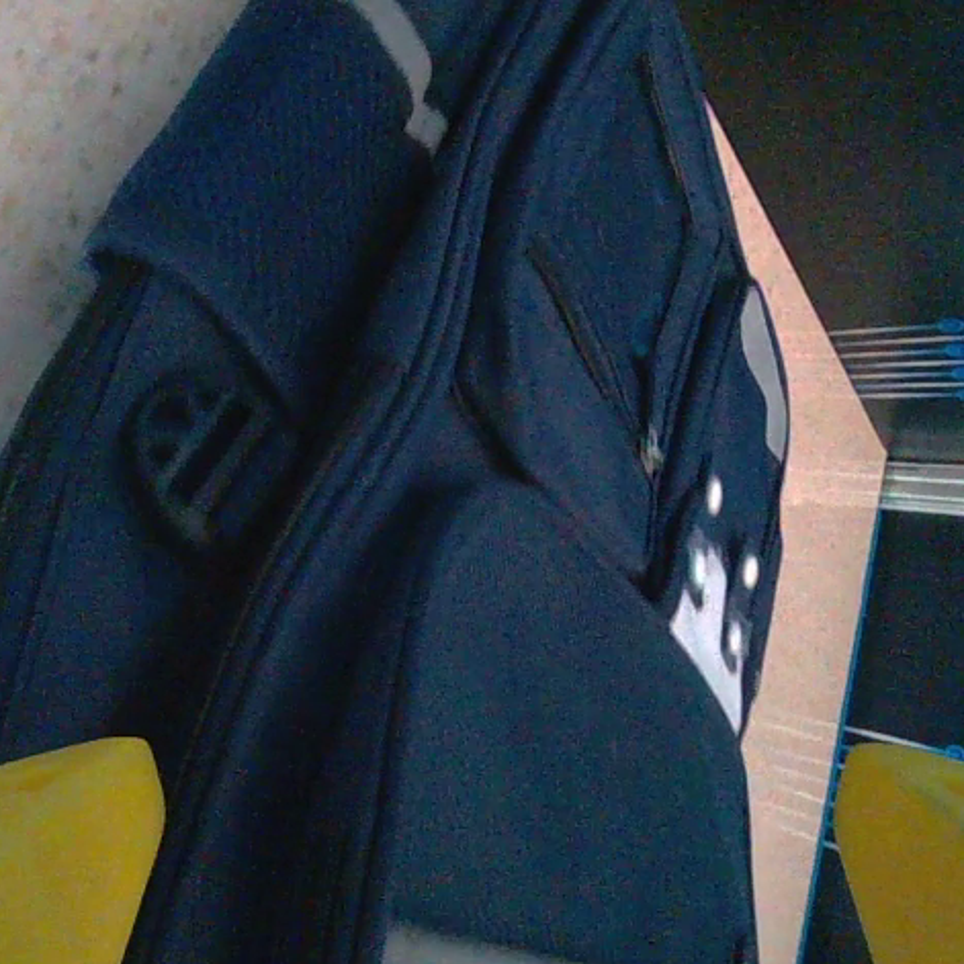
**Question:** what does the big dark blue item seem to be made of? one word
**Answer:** fabric

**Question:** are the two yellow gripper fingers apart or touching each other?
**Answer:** The yellow fingers are spread well apart.

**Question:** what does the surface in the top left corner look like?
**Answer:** pale with small speckles

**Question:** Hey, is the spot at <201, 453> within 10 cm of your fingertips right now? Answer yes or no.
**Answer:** Yes.

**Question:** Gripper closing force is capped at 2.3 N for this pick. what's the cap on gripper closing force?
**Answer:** 2.3 N

